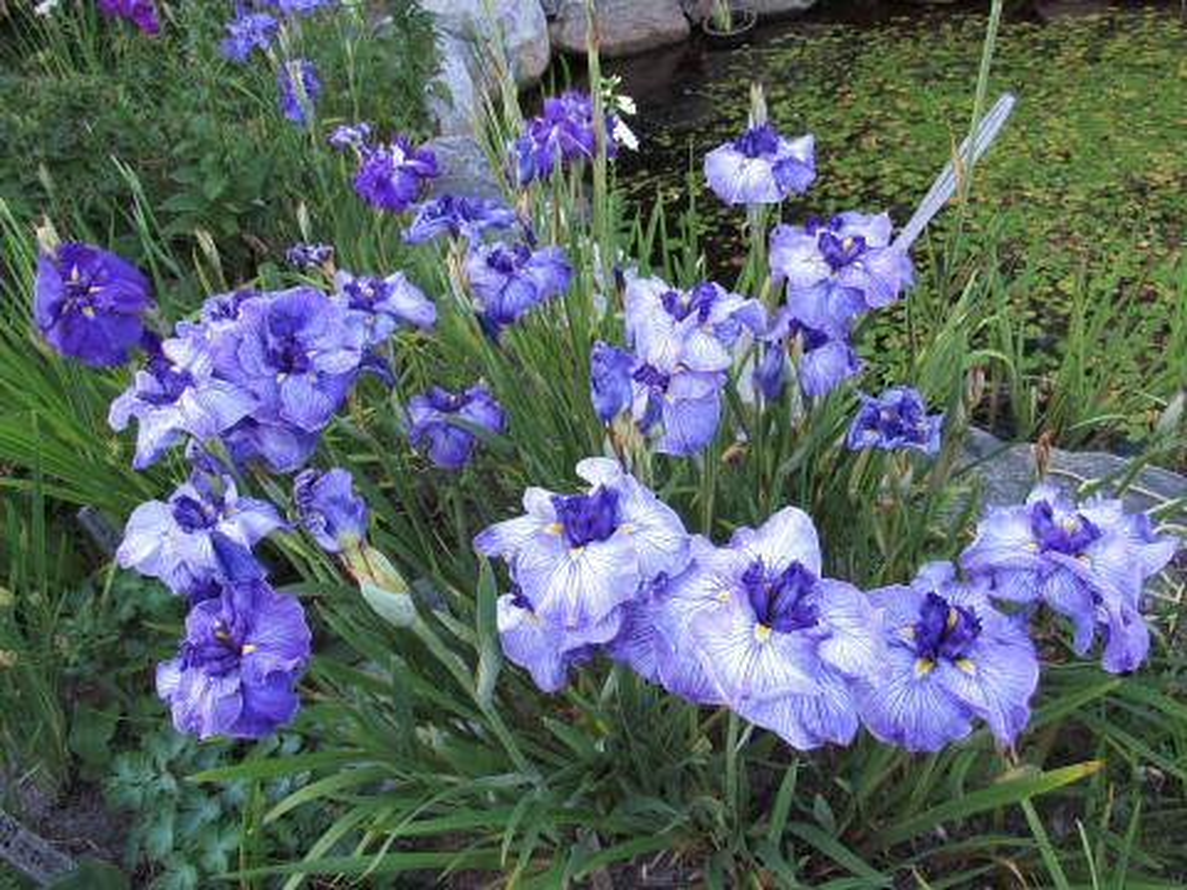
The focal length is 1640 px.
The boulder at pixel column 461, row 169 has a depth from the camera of 114.5 inches.
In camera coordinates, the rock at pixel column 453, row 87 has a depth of 140.4 inches.
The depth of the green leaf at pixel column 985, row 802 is 48.4 inches.
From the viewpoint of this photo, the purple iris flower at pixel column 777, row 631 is 42.0 inches away.
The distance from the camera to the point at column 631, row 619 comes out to 44.4 inches.
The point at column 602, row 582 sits 42.5 inches from the camera.
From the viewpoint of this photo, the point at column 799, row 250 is 53.9 inches away.
